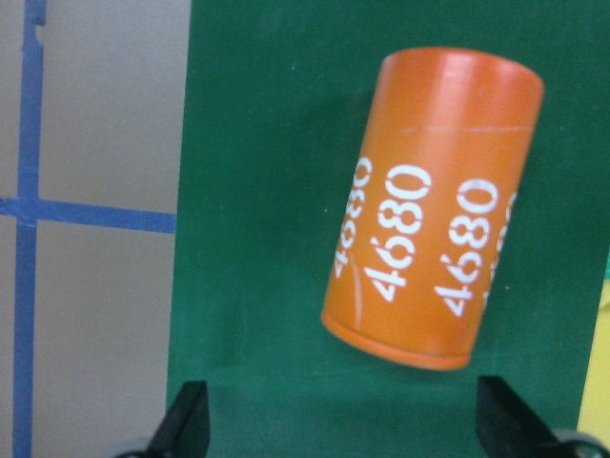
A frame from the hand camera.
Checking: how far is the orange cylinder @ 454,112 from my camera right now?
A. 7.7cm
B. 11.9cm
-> B
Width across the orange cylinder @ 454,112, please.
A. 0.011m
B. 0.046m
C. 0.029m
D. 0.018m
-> B
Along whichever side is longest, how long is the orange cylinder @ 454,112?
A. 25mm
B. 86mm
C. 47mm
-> B
